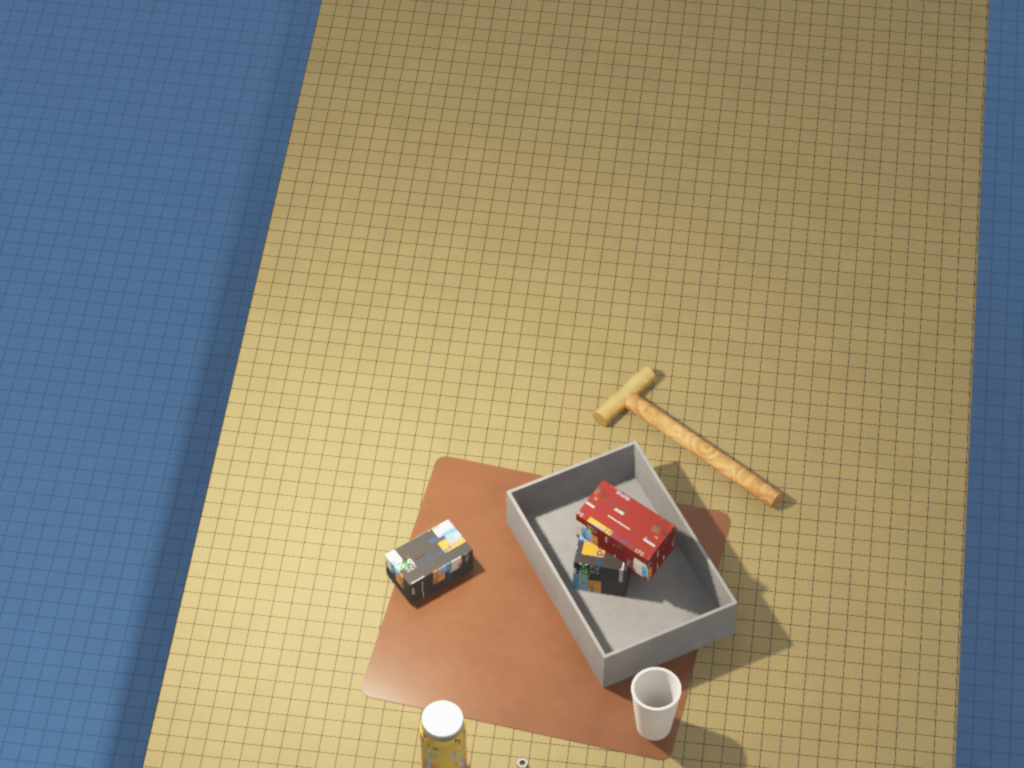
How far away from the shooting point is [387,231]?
4487mm

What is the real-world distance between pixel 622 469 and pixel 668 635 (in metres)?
0.310

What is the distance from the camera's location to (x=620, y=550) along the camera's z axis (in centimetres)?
400.9

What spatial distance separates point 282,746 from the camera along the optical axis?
12.946ft

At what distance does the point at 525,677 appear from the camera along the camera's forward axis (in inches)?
157.77

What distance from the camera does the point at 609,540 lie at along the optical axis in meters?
4.006

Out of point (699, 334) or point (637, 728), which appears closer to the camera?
point (637, 728)

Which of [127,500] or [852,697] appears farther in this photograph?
[127,500]

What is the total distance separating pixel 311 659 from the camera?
4.028 m

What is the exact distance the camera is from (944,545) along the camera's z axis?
4136 millimetres

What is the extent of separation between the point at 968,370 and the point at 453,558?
0.827 metres

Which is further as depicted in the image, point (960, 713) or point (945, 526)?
point (960, 713)

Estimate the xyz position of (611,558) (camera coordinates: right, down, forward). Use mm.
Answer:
(135, 237, 4040)

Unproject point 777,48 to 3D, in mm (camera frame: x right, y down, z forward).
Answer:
(421, -531, 4714)

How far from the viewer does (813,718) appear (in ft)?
13.020

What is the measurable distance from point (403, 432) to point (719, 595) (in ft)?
1.760

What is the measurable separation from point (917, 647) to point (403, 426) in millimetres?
799

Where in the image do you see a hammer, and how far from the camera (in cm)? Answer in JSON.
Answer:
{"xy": [680, 434], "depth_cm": 422.5}
